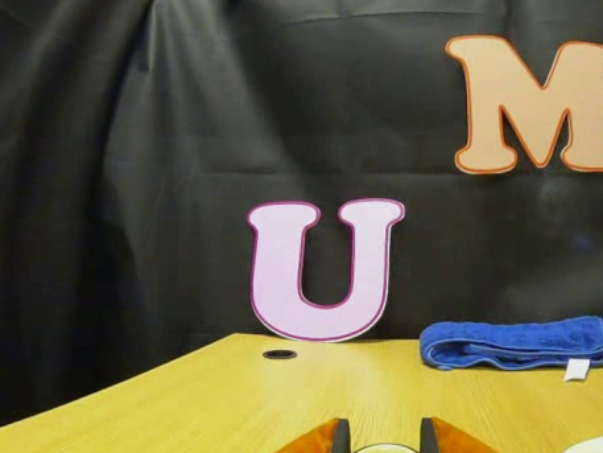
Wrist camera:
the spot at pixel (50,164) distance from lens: 24.4 in
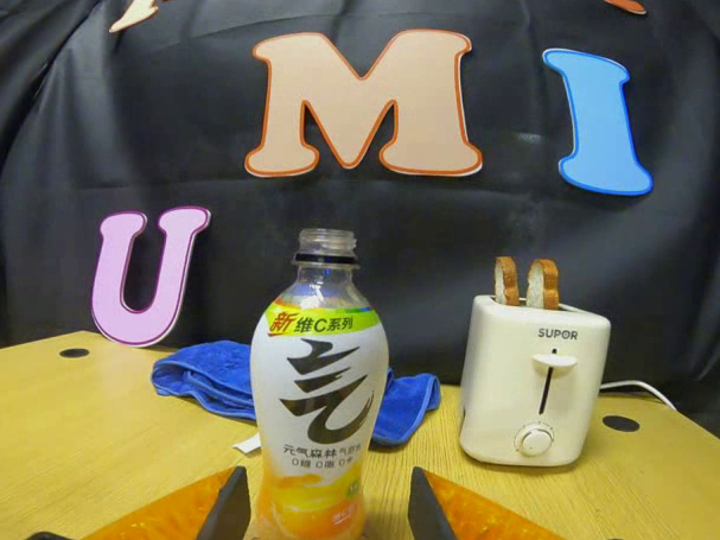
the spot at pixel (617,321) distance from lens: 19.6 in
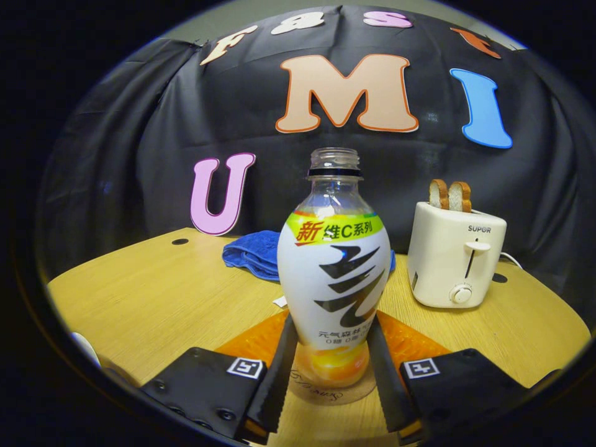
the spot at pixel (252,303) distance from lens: 11.6 in
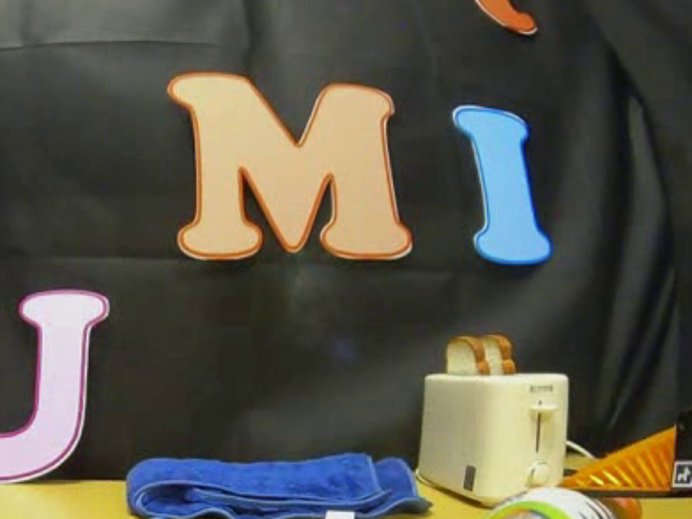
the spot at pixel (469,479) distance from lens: 25.1 in
